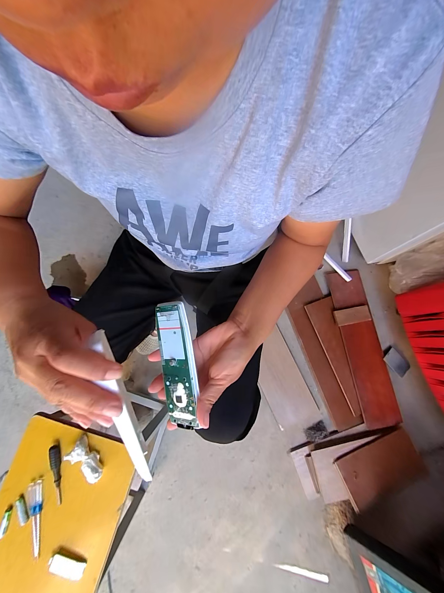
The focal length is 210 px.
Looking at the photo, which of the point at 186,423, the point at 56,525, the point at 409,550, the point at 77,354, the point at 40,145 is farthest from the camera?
the point at 409,550

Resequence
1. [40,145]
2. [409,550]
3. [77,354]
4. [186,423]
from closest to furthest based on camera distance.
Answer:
[77,354] < [40,145] < [186,423] < [409,550]

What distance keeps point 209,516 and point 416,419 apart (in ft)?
2.866

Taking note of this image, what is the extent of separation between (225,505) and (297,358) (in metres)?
0.592

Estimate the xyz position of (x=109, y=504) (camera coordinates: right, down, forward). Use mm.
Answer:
(-215, 396, 408)

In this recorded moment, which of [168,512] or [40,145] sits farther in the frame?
[168,512]

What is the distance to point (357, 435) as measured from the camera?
0.815m

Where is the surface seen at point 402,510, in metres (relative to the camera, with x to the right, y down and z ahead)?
(0.632, 0.747, 0.748)

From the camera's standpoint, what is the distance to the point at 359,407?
0.806 metres

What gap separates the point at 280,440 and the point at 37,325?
900 millimetres

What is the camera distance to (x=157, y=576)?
71.6 cm

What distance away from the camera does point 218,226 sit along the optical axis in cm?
24.1

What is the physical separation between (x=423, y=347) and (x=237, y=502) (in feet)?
2.821

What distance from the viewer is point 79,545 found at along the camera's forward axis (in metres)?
0.387

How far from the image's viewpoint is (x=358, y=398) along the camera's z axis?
32.06 inches

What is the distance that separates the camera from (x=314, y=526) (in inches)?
29.64

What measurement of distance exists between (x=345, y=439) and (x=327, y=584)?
45.3 centimetres

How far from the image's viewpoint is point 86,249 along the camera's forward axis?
0.981 m

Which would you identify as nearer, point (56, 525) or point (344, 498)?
point (56, 525)

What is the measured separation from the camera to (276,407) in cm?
83.9

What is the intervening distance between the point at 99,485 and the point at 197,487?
51.9cm

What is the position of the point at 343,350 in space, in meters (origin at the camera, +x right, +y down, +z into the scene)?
(0.483, 0.213, 0.846)

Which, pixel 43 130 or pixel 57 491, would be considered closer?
pixel 43 130
